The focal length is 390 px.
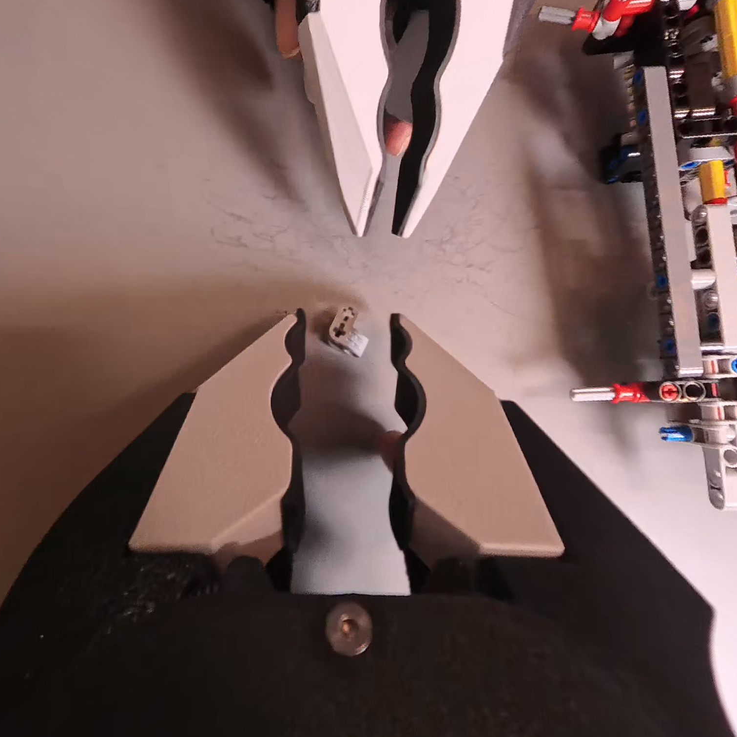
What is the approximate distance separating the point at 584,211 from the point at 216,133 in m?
0.174

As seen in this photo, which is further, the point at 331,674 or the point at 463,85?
the point at 463,85

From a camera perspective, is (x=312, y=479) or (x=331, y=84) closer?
(x=331, y=84)

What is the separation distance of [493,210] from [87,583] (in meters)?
0.191

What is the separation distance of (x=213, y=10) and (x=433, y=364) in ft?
0.647

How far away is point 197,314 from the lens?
15.3 centimetres

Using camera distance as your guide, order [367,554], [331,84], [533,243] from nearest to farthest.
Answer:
[331,84]
[367,554]
[533,243]

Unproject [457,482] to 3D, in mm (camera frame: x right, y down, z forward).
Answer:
(16, 21, 75)

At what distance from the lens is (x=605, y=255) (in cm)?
18.9

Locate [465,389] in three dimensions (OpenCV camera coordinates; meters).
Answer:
(0.024, 0.005, 0.098)

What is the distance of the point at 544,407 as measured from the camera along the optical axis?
0.173m

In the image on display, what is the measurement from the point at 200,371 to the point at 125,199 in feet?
0.257

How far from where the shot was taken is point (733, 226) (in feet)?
0.483

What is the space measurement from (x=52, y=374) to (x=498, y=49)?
0.192m

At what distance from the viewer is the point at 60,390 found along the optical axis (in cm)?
14.0

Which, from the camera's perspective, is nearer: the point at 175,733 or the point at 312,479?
the point at 175,733

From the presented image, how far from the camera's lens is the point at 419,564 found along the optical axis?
15.4cm

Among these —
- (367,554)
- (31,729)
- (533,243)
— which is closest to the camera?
(31,729)

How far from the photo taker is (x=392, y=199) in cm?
17.4

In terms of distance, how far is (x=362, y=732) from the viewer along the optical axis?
0.142 ft

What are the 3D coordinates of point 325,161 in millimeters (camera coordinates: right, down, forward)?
(-20, -93, 171)

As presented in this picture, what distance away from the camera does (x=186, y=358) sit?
15.0cm
